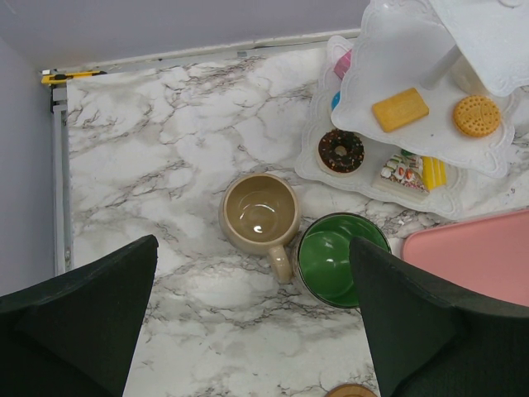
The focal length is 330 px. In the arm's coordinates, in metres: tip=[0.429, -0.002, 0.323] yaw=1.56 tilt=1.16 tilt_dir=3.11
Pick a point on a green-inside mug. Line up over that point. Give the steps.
Green-inside mug: at (320, 252)
Spot straight below the gripper: (250, 280)
Error right in the image: about 0.082 m
Error up in the image: about 0.027 m
Image right, in the arm's axes = (cos(yaw), sin(yaw)) = (cos(1.56), sin(1.56)) = (0.011, 1.000)
Image up, in the arm's axes = (-sin(yaw), cos(yaw)) = (-1.000, 0.011)
Move = error right * image right + error up * image up = 0.082 * (0.011, 1.000) + 0.027 * (-1.000, 0.011) = (-0.026, 0.082) m
Target = tip + move = (0.429, -0.002) + (-0.026, 0.082) = (0.403, 0.080) m
Length of the move = sqrt((-0.026)^2 + 0.082^2) = 0.086 m
Already lined up (within 0.02 m)? 0.086 >= 0.02, so no
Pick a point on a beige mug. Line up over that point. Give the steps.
Beige mug: at (259, 217)
Spot straight below the gripper: (250, 280)
Error right in the image: about 0.012 m
Error up in the image: about 0.082 m
Image right, in the arm's axes = (cos(yaw), sin(yaw)) = (cos(1.56), sin(1.56)) = (0.011, 1.000)
Image up, in the arm's axes = (-sin(yaw), cos(yaw)) = (-1.000, 0.011)
Move = error right * image right + error up * image up = 0.012 * (0.011, 1.000) + 0.082 * (-1.000, 0.011) = (-0.082, 0.013) m
Target = tip + move = (0.429, -0.002) + (-0.082, 0.013) = (0.347, 0.011) m
Length of the move = sqrt((-0.082)^2 + 0.013^2) = 0.083 m
Already lined up (within 0.02 m)? 0.083 >= 0.02, so no
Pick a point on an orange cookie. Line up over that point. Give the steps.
Orange cookie: at (476, 115)
Spot straight below the gripper: (250, 280)
Error right in the image: about 0.247 m
Error up in the image: about 0.169 m
Image right, in the arm's axes = (cos(yaw), sin(yaw)) = (cos(1.56), sin(1.56)) = (0.011, 1.000)
Image up, in the arm's axes = (-sin(yaw), cos(yaw)) = (-1.000, 0.011)
Move = error right * image right + error up * image up = 0.247 * (0.011, 1.000) + 0.169 * (-1.000, 0.011) = (-0.166, 0.249) m
Target = tip + move = (0.429, -0.002) + (-0.166, 0.249) = (0.263, 0.247) m
Length of the move = sqrt((-0.166)^2 + 0.249^2) = 0.299 m
Already lined up (within 0.02 m)? 0.299 >= 0.02, so no
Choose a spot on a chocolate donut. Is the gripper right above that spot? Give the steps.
Chocolate donut: at (340, 149)
Spot straight below the gripper: (250, 280)
Error right in the image: about 0.127 m
Error up in the image: about 0.180 m
Image right, in the arm's axes = (cos(yaw), sin(yaw)) = (cos(1.56), sin(1.56)) = (0.011, 1.000)
Image up, in the arm's axes = (-sin(yaw), cos(yaw)) = (-1.000, 0.011)
Move = error right * image right + error up * image up = 0.127 * (0.011, 1.000) + 0.180 * (-1.000, 0.011) = (-0.179, 0.129) m
Target = tip + move = (0.429, -0.002) + (-0.179, 0.129) = (0.250, 0.127) m
Length of the move = sqrt((-0.179)^2 + 0.129^2) = 0.221 m
Lined up (within 0.02 m)? 0.221 >= 0.02, so no
